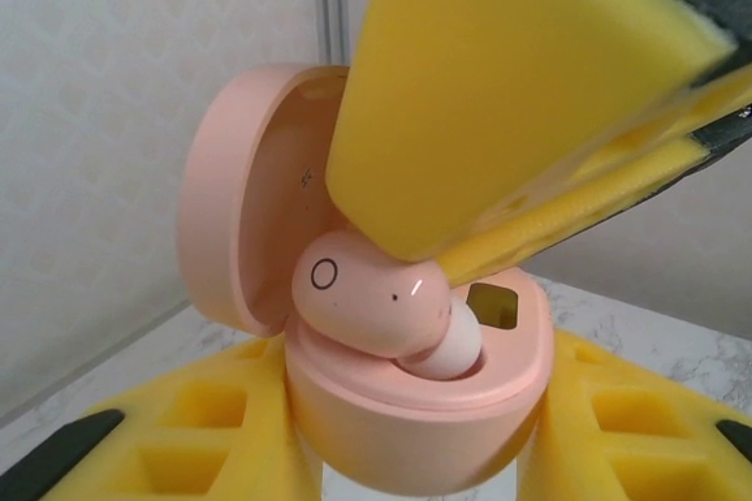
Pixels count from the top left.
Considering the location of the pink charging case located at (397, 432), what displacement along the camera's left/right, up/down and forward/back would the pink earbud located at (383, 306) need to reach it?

Right 0.2 centimeters, down 1.5 centimeters, back 0.1 centimeters

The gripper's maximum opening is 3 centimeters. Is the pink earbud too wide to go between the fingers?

No

